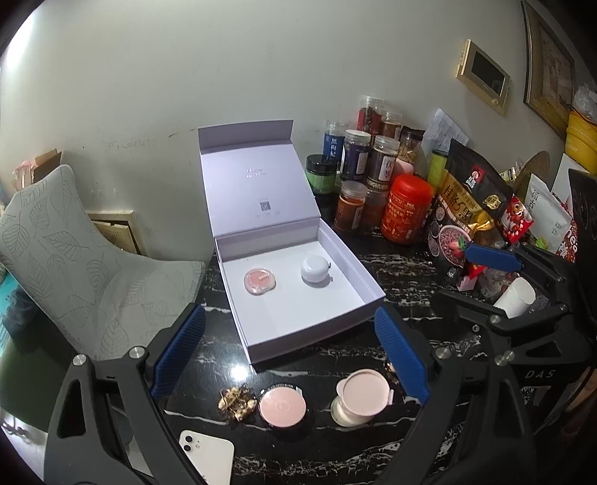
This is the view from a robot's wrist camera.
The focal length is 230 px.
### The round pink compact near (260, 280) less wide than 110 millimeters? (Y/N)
Y

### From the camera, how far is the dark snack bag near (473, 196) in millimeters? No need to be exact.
361 millimeters

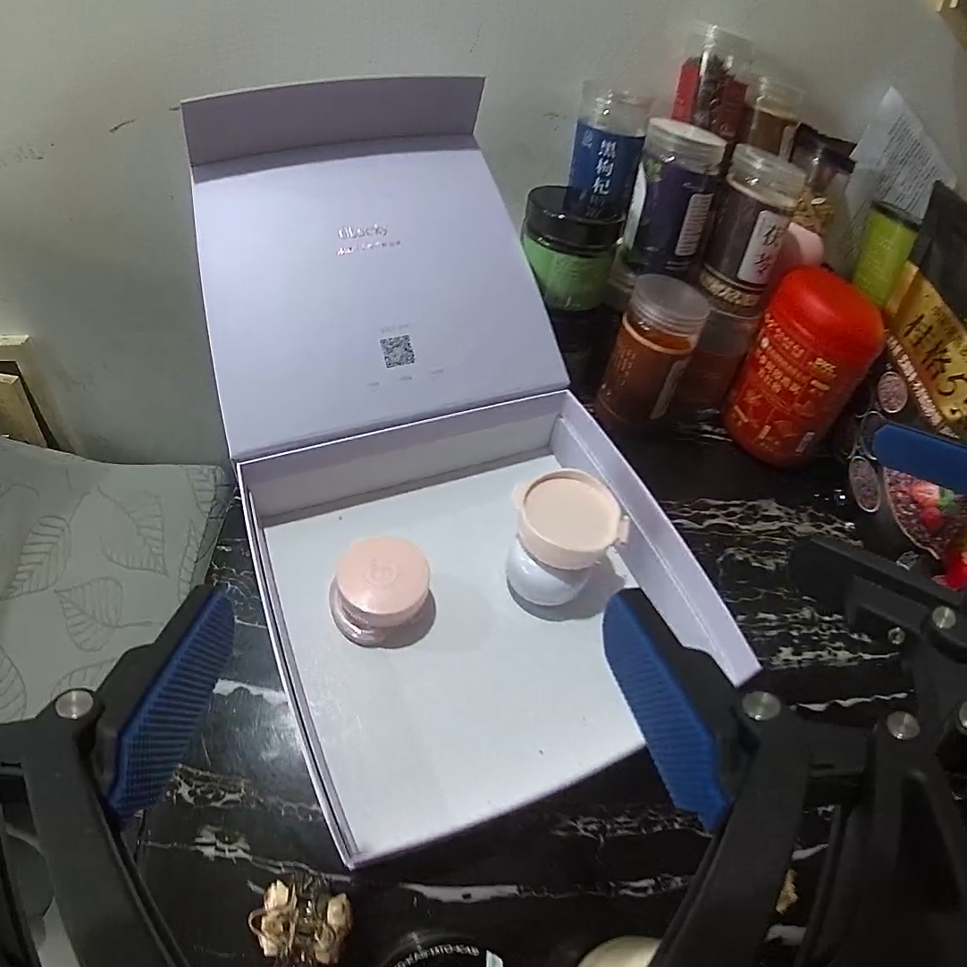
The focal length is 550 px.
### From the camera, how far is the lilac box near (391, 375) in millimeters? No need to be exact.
339 millimeters

